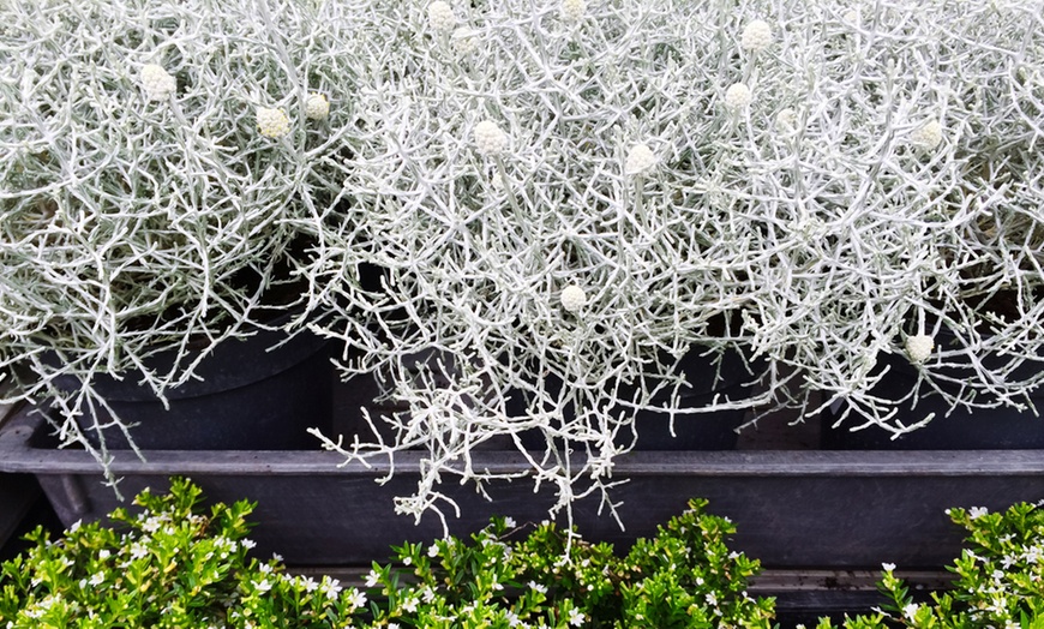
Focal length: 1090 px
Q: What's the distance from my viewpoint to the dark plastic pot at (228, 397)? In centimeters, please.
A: The depth is 51.3 centimeters.
